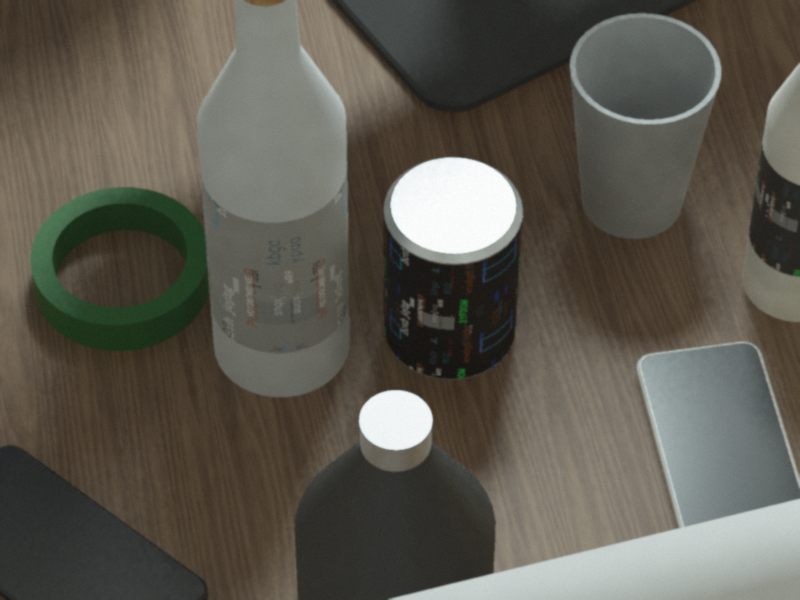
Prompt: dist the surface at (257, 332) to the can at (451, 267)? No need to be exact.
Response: 0.1 m.

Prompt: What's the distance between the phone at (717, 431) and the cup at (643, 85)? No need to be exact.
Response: 0.2 m.

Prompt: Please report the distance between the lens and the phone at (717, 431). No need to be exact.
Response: 1.6 m.

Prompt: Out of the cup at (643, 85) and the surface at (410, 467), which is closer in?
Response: The surface at (410, 467).

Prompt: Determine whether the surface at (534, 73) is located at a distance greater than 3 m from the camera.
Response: No.

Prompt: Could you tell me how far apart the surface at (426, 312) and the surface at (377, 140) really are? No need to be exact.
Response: 0.2 m.

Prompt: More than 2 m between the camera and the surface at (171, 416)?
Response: No.

